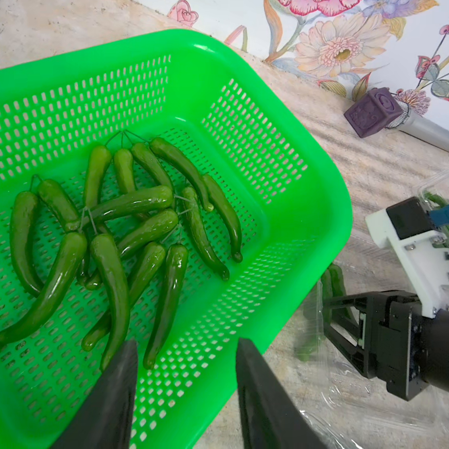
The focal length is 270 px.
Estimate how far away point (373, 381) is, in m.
0.299
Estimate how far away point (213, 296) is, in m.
0.270
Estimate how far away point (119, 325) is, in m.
0.212
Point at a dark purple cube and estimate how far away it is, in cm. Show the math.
Position in the image: (373, 112)
Edges: (362, 97), (384, 127)
Size in the image = √((384 − 362)² + (127 − 97)²) = 37 px
Real size ≈ 6.1 cm
Depth = focal length × real size ÷ size in the image = 270 × 6.1 ÷ 37 = 44.5 cm
